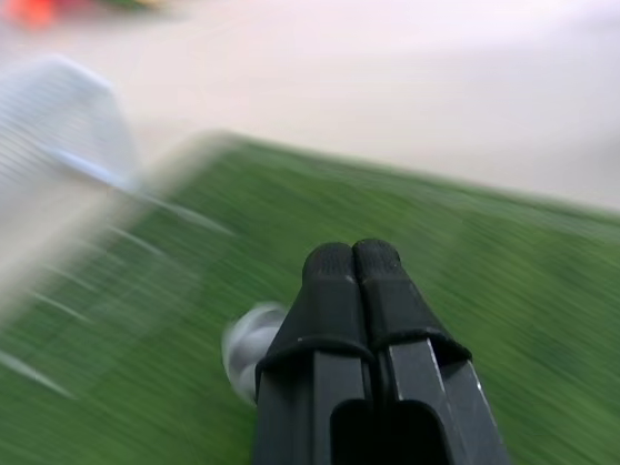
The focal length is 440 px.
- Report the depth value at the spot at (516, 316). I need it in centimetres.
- 12.5 centimetres
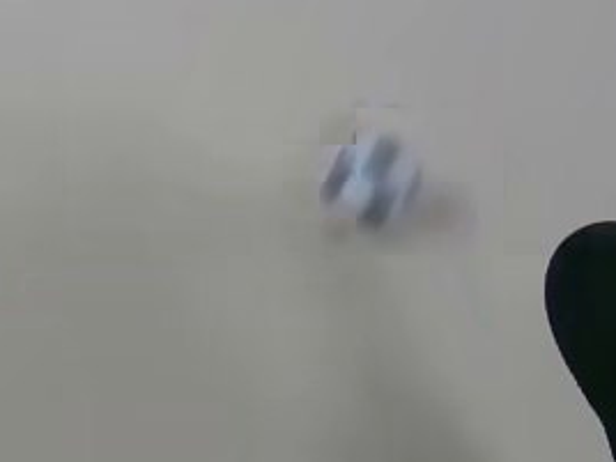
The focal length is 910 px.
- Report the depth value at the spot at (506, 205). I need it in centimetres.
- 20.6 centimetres
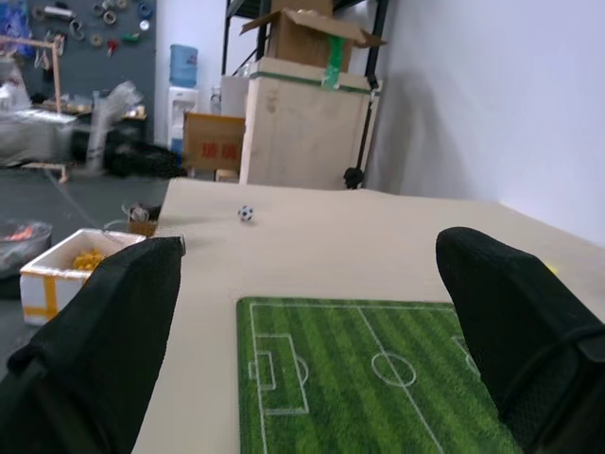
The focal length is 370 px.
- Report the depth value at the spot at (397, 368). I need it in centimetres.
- 28.9 centimetres
